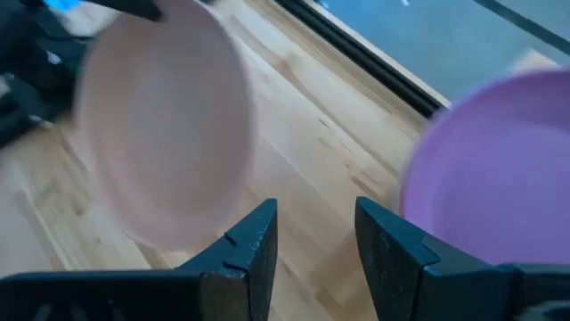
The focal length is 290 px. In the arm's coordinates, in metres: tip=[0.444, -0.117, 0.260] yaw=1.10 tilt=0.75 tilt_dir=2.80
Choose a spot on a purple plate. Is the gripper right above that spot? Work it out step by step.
Purple plate: pixel (499, 152)
Going straight down, the gripper lands at: (324, 257)
Error right in the picture ≈ 0.115 m
Error up in the picture ≈ 0.051 m
Picture right, in the arm's axes = (cos(yaw), sin(yaw)) = (cos(1.10), sin(1.10)) = (0.454, 0.891)
Picture up, in the arm's axes = (-sin(yaw), cos(yaw)) = (-0.891, 0.454)
Move = error right × picture right + error up × picture up = 0.115 × (0.454, 0.891) + 0.051 × (-0.891, 0.454) = (0.007, 0.126) m
Goal = tip + move = (0.444, -0.117) + (0.007, 0.126) = (0.451, 0.009) m
Length of the move = √(0.007² + 0.126²) = 0.126 m
Lined up (within 0.02 m)? 0.126 ≥ 0.02, so no
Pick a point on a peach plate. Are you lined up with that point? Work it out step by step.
Peach plate: pixel (165, 116)
Going straight down, the gripper lands at: (324, 257)
Error right in the picture ≈ -0.124 m
Error up in the picture ≈ 0.098 m
Picture right, in the arm's axes = (cos(yaw), sin(yaw)) = (cos(1.10), sin(1.10)) = (0.454, 0.891)
Picture up, in the arm's axes = (-sin(yaw), cos(yaw)) = (-0.891, 0.454)
Move = error right × picture right + error up × picture up = -0.124 × (0.454, 0.891) + 0.098 × (-0.891, 0.454) = (-0.144, -0.066) m
Goal = tip + move = (0.444, -0.117) + (-0.144, -0.066) = (0.300, -0.183) m
Length of the move = √((-0.144)² + (-0.066)²) = 0.158 m
Lined up (within 0.02 m)? 0.158 ≥ 0.02, so no
